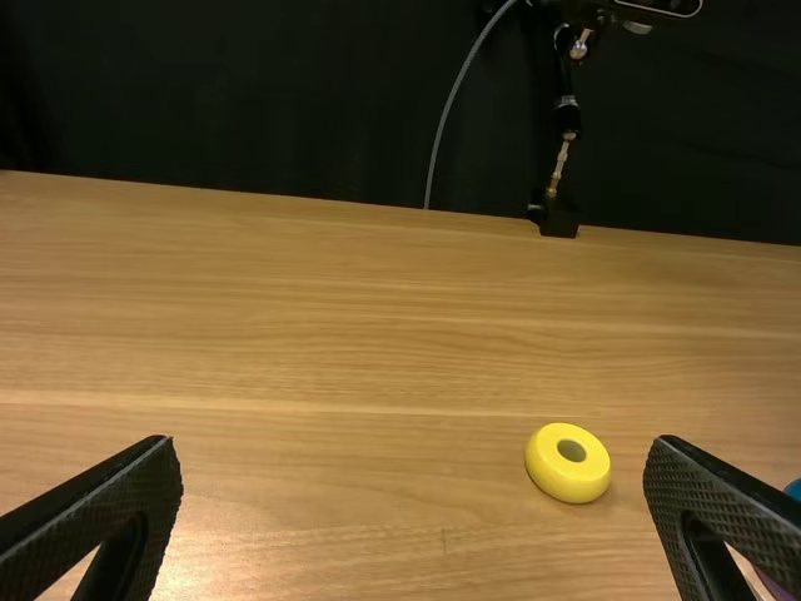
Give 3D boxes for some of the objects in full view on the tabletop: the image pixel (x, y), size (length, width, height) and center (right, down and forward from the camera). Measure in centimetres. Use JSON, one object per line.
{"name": "yellow ring", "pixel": [567, 462], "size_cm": [4.4, 4.2, 2.0], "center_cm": [9.5, 9.7, 28.0]}

